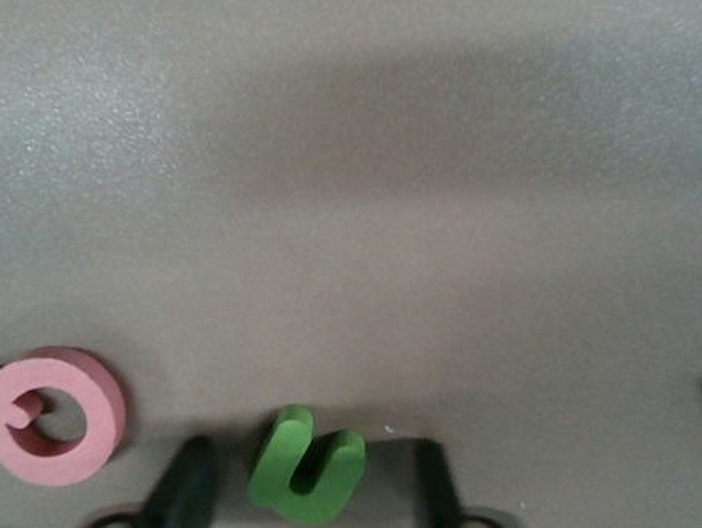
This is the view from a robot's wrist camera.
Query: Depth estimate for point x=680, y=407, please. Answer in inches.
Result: It's roughly 6.1 inches from the lens.
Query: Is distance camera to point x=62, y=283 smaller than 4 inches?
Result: No
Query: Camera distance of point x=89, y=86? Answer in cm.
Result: Around 13.7 centimetres.
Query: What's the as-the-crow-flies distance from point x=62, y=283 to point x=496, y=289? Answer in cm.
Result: 10.2 centimetres or so.
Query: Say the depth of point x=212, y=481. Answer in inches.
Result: It's roughly 6.2 inches from the lens.
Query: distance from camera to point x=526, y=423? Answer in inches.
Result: 6.1 inches or so.
